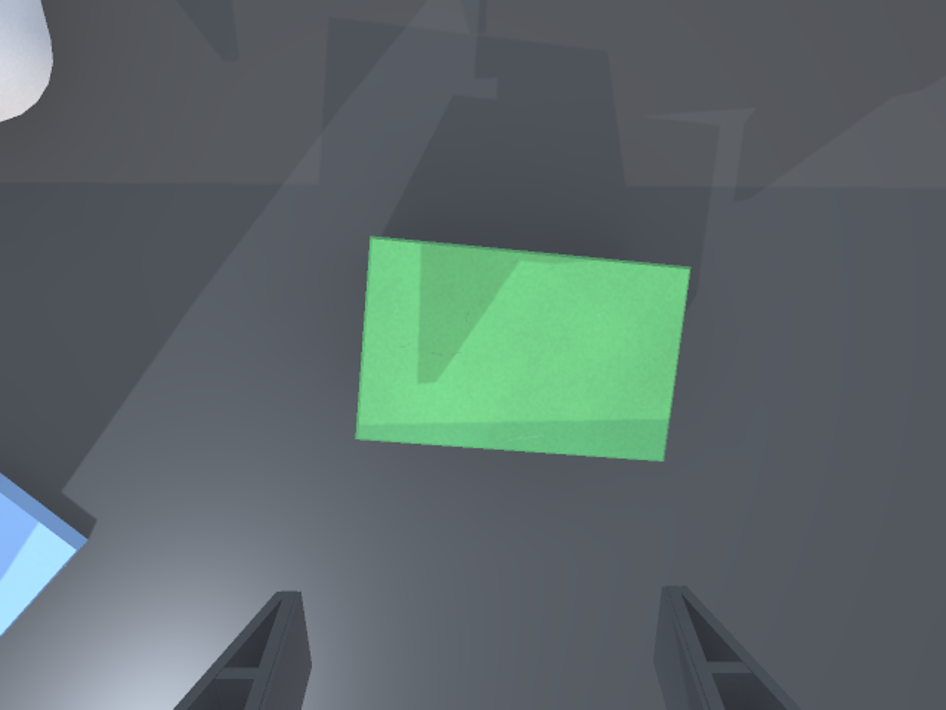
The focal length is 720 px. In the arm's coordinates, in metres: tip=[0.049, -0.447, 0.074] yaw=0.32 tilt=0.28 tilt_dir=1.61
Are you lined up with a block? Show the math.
Block: at (519, 349)
Spot straight below the gripper: (454, 461)
Offset right in the image: about 0.011 m
Offset up in the image: about 0.033 m
Image right, in the arm's axes = (cos(yaw), sin(yaw)) = (cos(0.32), sin(0.32)) = (0.949, 0.315)
Image up, in the arm's axes = (-sin(yaw), cos(yaw)) = (-0.315, 0.949)
Move = offset right * image right + offset up * image up = 0.011 * (0.949, 0.315) + 0.033 * (-0.315, 0.949) = (0.000, 0.035) m
Goal = tip + move = (0.049, -0.447) + (0.000, 0.035) = (0.049, -0.412) m
Length of the move = sqrt(0.000^2 + 0.035^2) = 0.035 m
Lined up (within 0.02 m)? 0.035 >= 0.02, so no
